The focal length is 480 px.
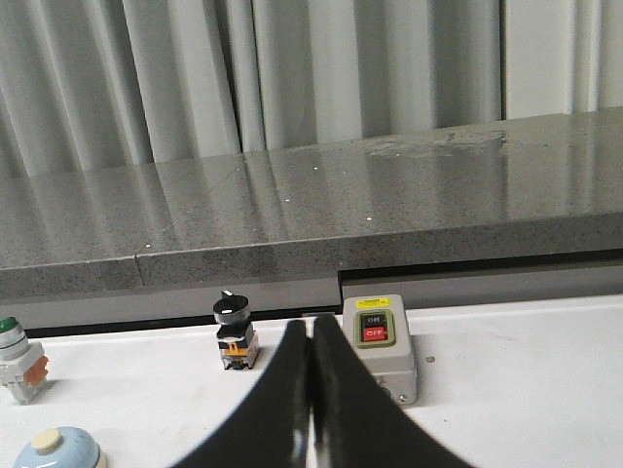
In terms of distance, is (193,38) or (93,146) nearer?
(193,38)

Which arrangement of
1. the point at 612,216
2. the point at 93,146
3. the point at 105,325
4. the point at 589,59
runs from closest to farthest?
the point at 612,216, the point at 105,325, the point at 589,59, the point at 93,146

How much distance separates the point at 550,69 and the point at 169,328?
0.908 metres

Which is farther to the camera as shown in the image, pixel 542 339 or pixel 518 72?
pixel 518 72

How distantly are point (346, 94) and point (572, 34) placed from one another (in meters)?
0.462

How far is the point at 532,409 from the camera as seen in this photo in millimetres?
369

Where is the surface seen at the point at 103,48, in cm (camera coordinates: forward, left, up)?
(108.9, 46.0, 39.2)

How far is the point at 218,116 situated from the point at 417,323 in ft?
2.507

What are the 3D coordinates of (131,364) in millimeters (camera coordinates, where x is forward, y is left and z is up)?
(505, 184, -148)

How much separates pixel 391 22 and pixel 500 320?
0.773m

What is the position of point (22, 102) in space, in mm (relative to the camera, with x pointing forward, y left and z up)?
(1157, 683, 286)

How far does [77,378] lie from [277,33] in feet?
2.651

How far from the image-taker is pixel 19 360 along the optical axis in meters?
0.455

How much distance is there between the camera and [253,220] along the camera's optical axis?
0.604m

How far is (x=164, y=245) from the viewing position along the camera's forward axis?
0.558 meters

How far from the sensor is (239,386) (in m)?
0.445

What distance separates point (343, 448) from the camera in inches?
2.52

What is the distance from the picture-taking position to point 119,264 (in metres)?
0.539

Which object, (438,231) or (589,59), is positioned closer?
(438,231)

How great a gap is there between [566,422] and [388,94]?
0.870 meters

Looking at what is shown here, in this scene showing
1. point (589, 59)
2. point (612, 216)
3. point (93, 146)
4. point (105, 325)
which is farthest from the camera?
point (93, 146)

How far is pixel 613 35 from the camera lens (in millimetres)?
966

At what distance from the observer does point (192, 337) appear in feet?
1.761
